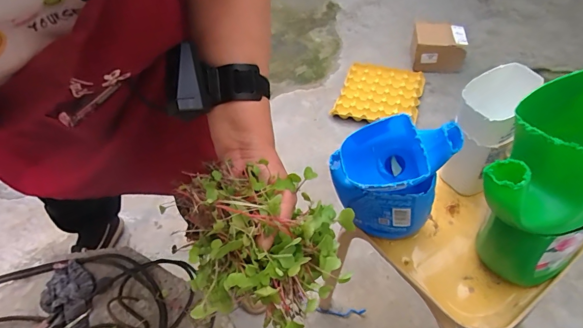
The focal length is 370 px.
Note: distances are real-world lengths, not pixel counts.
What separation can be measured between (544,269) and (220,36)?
44.3cm

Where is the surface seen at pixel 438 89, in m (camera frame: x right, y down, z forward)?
(0.544, -0.274, 1.306)

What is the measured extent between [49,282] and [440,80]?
1293 millimetres

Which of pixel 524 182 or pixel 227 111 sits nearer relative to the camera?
pixel 524 182

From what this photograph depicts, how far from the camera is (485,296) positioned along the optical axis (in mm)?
445

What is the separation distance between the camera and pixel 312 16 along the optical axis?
1.87 meters

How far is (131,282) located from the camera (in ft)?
2.21

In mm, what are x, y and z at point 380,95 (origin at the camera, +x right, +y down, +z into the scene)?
(332, -253, 1331)

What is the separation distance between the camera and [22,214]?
1251 millimetres

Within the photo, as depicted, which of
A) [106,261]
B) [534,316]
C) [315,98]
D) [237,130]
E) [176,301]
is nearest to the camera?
[237,130]

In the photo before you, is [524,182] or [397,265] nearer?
[524,182]

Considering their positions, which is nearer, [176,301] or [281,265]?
[281,265]

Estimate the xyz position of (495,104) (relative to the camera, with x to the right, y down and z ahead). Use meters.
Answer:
(0.238, -0.070, 0.409)

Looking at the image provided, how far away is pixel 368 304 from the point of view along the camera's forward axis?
88.9 centimetres

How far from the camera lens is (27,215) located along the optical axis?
1.23 meters

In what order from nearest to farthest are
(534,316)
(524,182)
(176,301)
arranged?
(524,182)
(176,301)
(534,316)

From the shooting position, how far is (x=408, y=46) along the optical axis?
1554mm

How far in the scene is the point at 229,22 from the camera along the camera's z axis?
1.175ft

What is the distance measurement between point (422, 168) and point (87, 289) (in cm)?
61.2

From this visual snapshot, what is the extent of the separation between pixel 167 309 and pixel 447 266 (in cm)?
45.6

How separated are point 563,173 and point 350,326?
686mm

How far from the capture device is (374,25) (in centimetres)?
170.5

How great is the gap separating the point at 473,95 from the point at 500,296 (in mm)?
253
